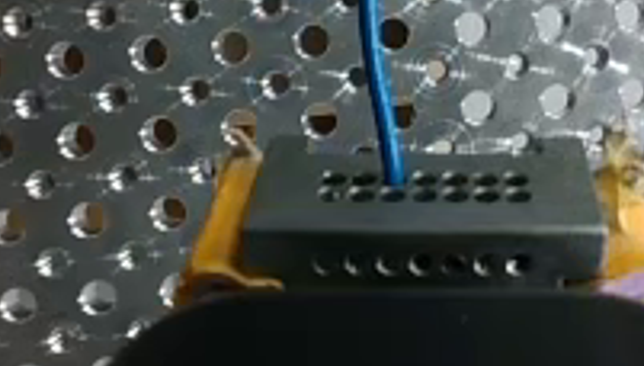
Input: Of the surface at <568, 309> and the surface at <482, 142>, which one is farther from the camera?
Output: The surface at <482, 142>
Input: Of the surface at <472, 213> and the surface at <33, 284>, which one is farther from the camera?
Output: The surface at <33, 284>
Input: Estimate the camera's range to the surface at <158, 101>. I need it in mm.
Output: 243 mm
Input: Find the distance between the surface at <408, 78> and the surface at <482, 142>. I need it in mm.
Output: 25 mm
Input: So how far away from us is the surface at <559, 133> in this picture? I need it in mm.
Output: 238 mm
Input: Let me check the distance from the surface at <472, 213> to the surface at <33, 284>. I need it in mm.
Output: 170 mm
